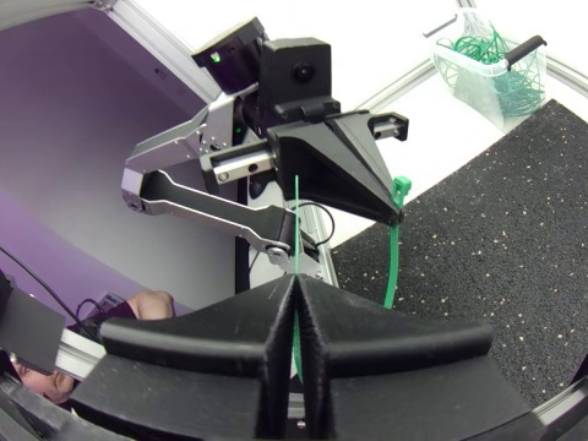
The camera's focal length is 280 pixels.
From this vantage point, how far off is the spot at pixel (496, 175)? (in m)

about 0.383 m

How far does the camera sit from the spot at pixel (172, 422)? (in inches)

about 1.2 in

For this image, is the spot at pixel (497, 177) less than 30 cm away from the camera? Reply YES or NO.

NO

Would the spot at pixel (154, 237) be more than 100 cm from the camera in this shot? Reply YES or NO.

YES

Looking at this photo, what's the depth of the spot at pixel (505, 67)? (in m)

about 0.282 m

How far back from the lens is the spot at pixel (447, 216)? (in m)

about 0.419 m

